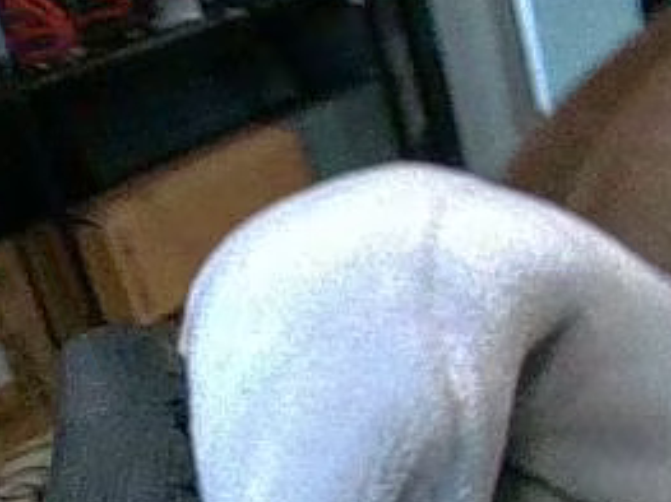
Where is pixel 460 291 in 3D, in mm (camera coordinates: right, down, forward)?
(8, 3, 71)

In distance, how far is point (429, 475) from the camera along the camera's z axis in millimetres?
62

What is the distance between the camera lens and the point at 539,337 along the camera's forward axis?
0.078m

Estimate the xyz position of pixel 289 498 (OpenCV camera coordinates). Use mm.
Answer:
(-3, 15, 63)

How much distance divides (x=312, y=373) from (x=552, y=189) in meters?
0.539

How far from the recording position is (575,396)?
0.084 metres

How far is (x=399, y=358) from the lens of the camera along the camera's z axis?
0.066 metres

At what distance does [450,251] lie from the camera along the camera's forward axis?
7.4 centimetres

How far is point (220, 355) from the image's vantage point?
0.239 ft

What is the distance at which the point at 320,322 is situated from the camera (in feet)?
0.230

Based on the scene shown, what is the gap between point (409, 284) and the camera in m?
0.071

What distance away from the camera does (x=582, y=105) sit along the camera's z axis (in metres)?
0.619

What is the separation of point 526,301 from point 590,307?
1.0cm

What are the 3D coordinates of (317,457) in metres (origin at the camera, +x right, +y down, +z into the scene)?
(-0.001, 0.013, 0.064)
